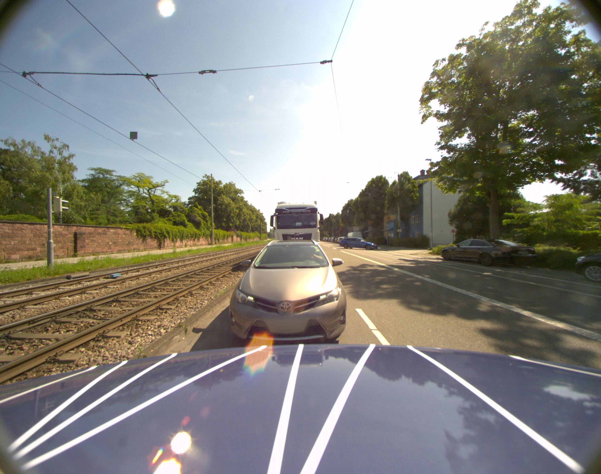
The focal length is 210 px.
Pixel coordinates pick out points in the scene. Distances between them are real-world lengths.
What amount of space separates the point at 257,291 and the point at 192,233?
28.1 meters

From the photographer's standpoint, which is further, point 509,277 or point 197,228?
point 197,228

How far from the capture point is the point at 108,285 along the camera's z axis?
758 centimetres

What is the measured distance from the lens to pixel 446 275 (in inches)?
341

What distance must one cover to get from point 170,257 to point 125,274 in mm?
5100

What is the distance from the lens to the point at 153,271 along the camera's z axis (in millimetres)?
10906

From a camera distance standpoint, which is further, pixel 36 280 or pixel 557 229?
pixel 557 229

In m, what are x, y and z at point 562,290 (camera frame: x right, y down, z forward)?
(8.10, 1.59, 6.56)

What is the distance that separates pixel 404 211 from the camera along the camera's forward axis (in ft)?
107

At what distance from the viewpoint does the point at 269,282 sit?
10.9 ft

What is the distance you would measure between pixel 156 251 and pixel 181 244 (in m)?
4.67

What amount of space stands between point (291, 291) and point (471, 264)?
1426 centimetres

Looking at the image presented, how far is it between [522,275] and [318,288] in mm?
11213

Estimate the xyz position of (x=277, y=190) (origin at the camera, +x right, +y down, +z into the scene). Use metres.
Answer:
(-2.11, -4.30, 18.56)

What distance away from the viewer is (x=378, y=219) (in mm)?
41411

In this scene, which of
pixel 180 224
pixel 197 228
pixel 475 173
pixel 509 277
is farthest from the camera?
pixel 197 228

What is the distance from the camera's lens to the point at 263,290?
3.06 m

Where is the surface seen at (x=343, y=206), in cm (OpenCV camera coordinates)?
(1253, -998, 6362)

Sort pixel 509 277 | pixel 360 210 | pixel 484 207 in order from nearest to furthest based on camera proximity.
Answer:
1. pixel 509 277
2. pixel 484 207
3. pixel 360 210

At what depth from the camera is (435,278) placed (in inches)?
314

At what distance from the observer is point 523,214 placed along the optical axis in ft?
53.3

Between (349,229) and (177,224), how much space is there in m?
58.5
